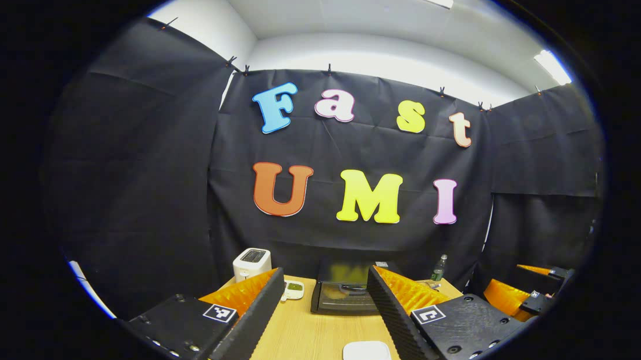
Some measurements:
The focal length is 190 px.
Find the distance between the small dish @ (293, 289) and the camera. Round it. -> It's 65 cm away.
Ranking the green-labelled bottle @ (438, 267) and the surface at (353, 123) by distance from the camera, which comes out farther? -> That's the surface at (353, 123).
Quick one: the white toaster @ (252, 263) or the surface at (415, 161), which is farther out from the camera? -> The surface at (415, 161) is more distant.
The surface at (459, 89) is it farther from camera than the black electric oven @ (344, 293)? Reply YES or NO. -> YES.
